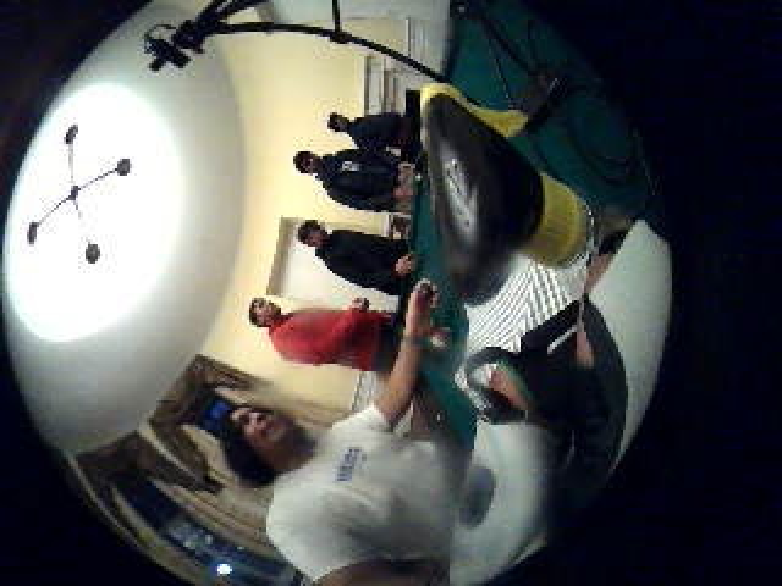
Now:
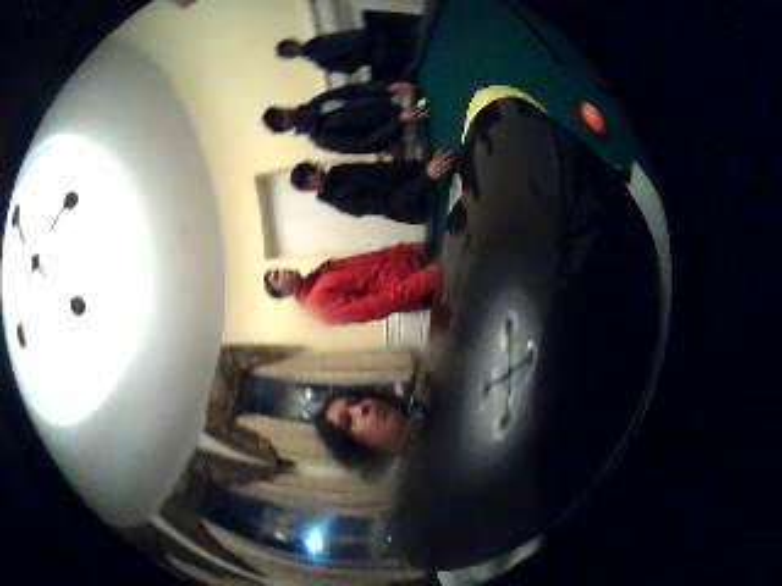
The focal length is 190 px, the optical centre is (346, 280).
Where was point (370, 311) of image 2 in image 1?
[319, 353]
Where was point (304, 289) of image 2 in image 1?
[277, 323]
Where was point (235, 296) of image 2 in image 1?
[226, 316]
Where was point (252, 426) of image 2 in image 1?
[195, 436]
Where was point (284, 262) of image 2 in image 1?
[276, 299]
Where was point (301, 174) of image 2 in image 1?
[306, 230]
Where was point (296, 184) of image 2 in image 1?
[300, 237]
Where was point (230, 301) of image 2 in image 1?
[220, 318]
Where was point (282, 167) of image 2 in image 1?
[304, 217]
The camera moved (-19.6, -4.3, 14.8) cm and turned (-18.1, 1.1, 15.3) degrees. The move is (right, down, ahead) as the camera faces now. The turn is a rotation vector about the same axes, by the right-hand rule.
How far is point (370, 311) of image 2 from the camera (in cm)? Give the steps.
Same point in image 1: (319, 353)
Lens distortion: small
With the camera's turn undone = (319, 353) rotated by (18.1, -1.1, -15.3) degrees = (329, 295)
Disparity in x = 329 - 370 = -41 px
Pixels from centre = 329 - 346 = -17 px
Depth = (focal length × move right - pixels from centre × move ahead) / disparity = (190 × (-19.6) - (-17) × 14.8) / (-41) = (-3724 - (-251.6)) / (-41) = -3472.4 / (-41) = 84.7 cm
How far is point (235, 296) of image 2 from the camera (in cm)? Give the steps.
Same point in image 1: (226, 316)
Lens distortion: too large to triangulate
Depth by eye ≈ 307.8 cm
